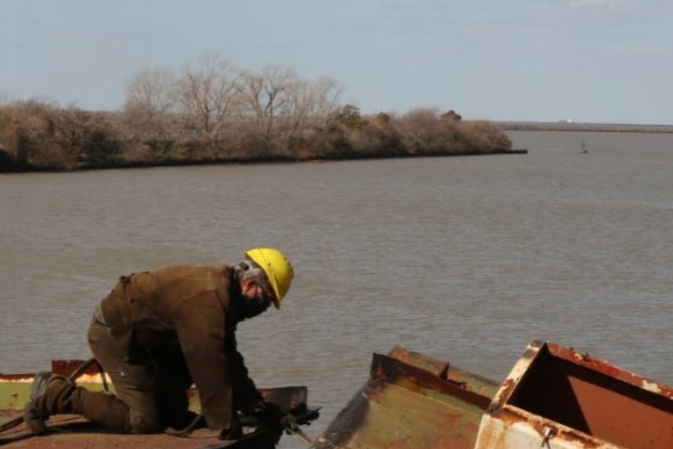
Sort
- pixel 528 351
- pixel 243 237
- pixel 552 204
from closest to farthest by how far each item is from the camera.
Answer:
pixel 528 351 → pixel 243 237 → pixel 552 204

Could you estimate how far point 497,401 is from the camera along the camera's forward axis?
20.8 feet

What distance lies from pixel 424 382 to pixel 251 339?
12.5 meters

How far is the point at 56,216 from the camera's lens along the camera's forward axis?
42.9 meters

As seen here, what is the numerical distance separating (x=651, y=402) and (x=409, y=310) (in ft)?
54.3

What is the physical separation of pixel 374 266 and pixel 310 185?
112 ft

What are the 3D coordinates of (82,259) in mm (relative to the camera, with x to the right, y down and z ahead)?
(-4705, 644, 31526)

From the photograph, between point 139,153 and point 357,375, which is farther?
point 139,153

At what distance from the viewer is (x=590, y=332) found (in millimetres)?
22351

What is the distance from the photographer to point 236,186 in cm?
6226

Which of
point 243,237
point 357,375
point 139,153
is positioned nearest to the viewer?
point 357,375

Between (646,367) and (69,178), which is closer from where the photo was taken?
(646,367)

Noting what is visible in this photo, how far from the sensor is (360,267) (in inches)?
1240

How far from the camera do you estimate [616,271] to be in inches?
1250

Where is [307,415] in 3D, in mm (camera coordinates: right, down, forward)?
(-151, 980, 8699)

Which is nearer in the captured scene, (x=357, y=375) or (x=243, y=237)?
(x=357, y=375)

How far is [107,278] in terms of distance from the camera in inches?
1096

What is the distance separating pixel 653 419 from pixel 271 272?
185cm

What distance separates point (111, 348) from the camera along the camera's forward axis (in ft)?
26.2

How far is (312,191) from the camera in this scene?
6091 cm

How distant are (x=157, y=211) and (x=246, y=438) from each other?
38453 millimetres

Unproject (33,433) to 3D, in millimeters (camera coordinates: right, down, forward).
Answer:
(-1435, 989, 8015)

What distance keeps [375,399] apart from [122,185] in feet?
170
